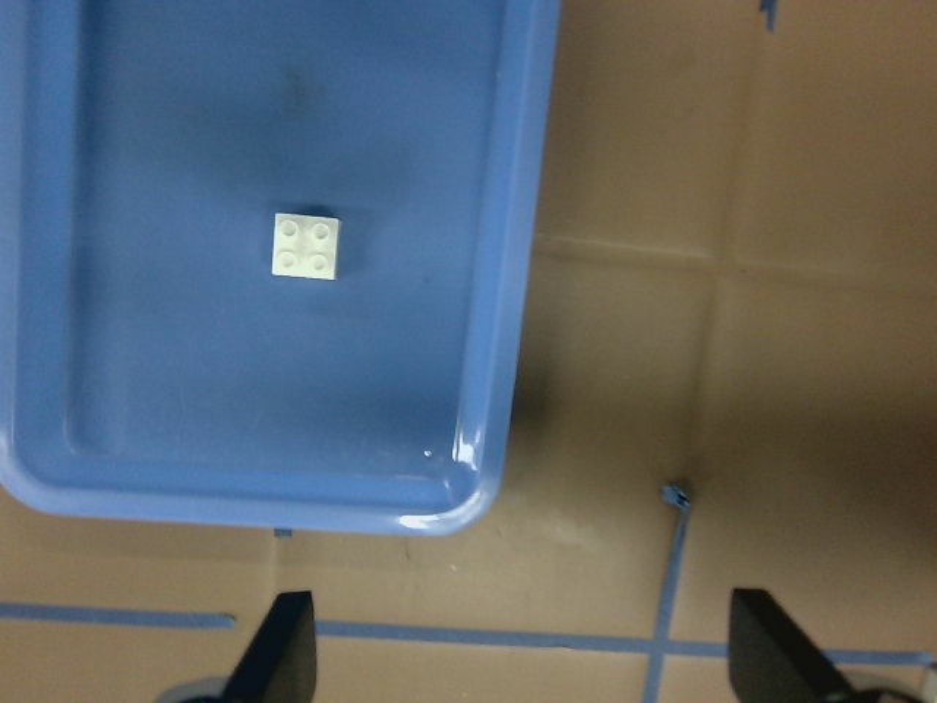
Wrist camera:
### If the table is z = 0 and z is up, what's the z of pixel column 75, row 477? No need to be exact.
It's 25 millimeters up.

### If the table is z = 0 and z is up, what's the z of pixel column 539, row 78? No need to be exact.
It's 33 millimeters up.

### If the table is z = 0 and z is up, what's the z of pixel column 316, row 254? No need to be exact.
Its height is 21 millimeters.

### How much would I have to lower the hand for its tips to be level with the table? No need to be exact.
The tips are 237 millimeters up.

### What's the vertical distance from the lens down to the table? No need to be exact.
It's 386 millimeters up.

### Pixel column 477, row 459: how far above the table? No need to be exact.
Its height is 25 millimeters.

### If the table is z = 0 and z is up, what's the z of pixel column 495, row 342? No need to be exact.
It's 29 millimeters up.

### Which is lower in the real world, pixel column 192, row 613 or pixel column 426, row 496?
Pixel column 192, row 613 is lower.

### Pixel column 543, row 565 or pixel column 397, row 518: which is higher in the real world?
It's pixel column 397, row 518.

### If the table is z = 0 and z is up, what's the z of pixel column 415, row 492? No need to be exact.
It's 18 millimeters up.

